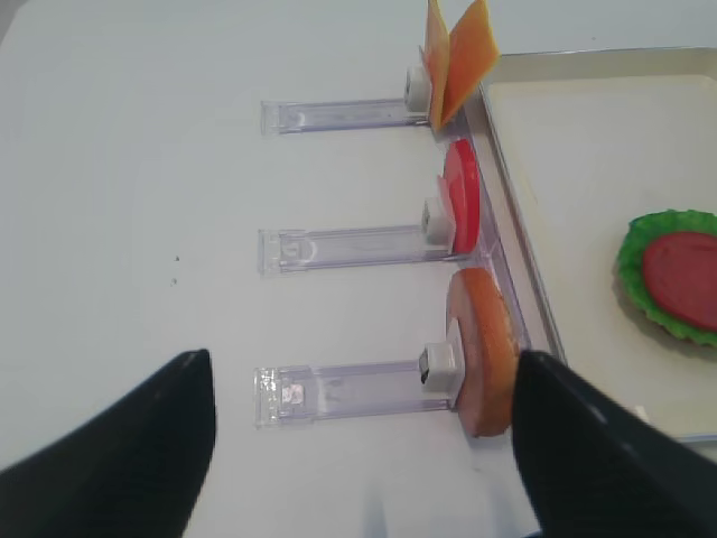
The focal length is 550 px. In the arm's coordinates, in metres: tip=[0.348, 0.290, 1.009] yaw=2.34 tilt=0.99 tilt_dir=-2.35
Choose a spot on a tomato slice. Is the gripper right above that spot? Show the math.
Tomato slice: pixel (678, 260)
Where the gripper would land: (375, 534)
Error right in the picture: about 0.212 m
Error up in the picture: about 0.162 m
Picture right, in the arm's axes = (cos(yaw), sin(yaw)) = (cos(2.34), sin(2.34)) = (-0.696, 0.718)
Picture up, in the arm's axes = (-sin(yaw), cos(yaw)) = (-0.718, -0.696)
Move = error right * picture right + error up * picture up = 0.212 * (-0.696, 0.718) + 0.162 * (-0.718, -0.696) = (-0.264, 0.039) m
New position = tip + move = (0.348, 0.290) + (-0.264, 0.039) = (0.084, 0.329) m
Distance to move = sqrt((-0.264)^2 + 0.039^2) = 0.267 m
Lined up (within 0.02 m)? 0.267 >= 0.02, so no
